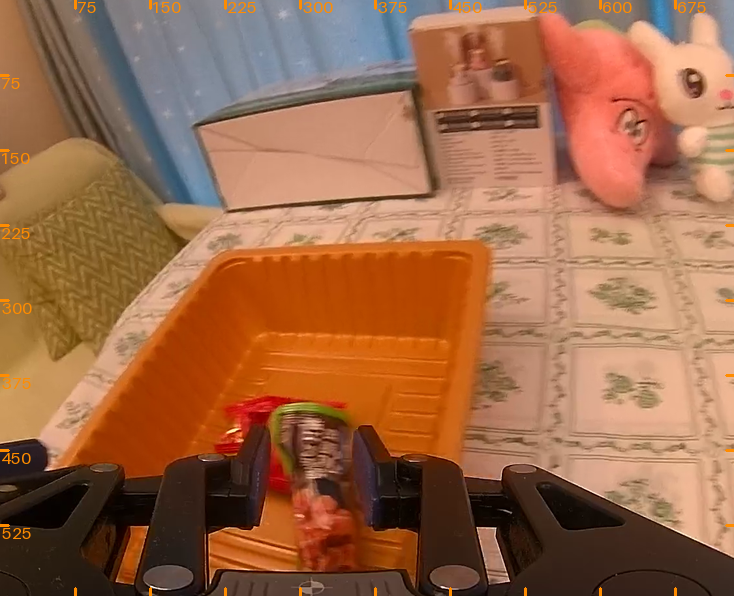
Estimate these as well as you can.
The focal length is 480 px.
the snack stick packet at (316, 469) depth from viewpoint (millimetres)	234
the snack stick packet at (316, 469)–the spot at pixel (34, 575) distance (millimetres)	197
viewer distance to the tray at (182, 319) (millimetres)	325
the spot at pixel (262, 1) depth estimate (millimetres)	812
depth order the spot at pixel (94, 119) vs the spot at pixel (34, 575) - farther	spot at pixel (94, 119)
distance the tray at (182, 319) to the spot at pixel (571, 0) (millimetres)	640
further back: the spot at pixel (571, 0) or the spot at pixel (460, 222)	spot at pixel (571, 0)
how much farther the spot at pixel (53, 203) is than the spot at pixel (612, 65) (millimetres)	633
